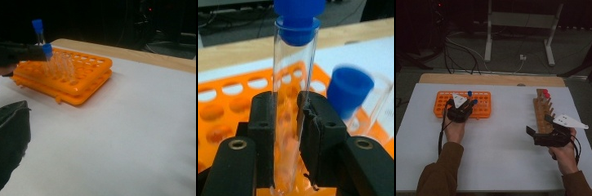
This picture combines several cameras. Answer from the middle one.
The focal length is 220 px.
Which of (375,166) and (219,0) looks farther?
(219,0)

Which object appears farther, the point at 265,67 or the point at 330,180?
the point at 265,67

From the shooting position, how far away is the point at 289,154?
8.6 centimetres

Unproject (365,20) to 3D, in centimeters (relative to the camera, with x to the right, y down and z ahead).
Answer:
(42.8, -48.7, 146.2)

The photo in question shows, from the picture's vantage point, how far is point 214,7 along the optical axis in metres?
1.873

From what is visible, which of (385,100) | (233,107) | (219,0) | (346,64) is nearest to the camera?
(385,100)

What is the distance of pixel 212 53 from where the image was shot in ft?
1.117

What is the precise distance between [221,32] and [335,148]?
5.896ft

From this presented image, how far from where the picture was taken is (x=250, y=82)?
0.633 feet

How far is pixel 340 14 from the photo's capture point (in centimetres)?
220.8

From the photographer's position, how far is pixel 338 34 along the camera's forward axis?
43.5 cm

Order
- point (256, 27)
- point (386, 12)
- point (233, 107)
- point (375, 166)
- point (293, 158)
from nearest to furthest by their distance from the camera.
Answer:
point (375, 166) → point (293, 158) → point (233, 107) → point (386, 12) → point (256, 27)

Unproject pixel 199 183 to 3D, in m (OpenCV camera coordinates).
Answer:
(-0.031, 0.027, 0.065)

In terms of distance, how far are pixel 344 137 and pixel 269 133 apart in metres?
0.025

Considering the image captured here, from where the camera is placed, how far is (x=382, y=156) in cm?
6.9

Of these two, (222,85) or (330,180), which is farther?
(222,85)

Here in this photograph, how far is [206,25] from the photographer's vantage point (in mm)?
1737

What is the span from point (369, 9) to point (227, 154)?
1522 mm

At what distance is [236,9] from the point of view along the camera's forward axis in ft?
6.576

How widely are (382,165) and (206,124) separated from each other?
0.120 metres

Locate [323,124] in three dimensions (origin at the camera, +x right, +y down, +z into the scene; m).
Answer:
(0.009, 0.009, 0.075)

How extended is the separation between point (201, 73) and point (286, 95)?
9.07 inches

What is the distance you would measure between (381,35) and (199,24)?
1.644 m
